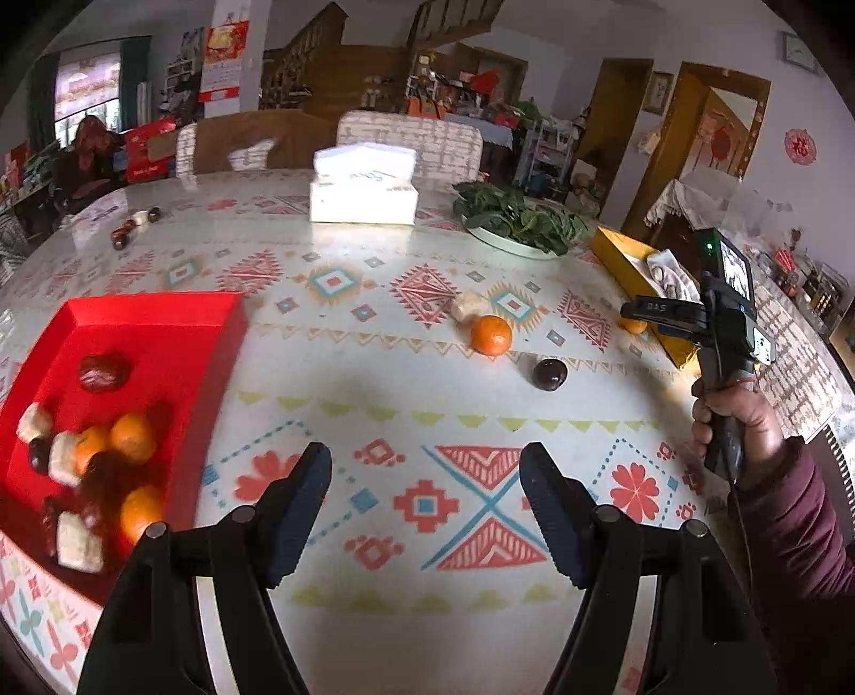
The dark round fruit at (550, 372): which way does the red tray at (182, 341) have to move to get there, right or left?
Right.
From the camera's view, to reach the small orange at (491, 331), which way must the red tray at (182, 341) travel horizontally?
Right.
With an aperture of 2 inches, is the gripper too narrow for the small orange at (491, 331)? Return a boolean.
False
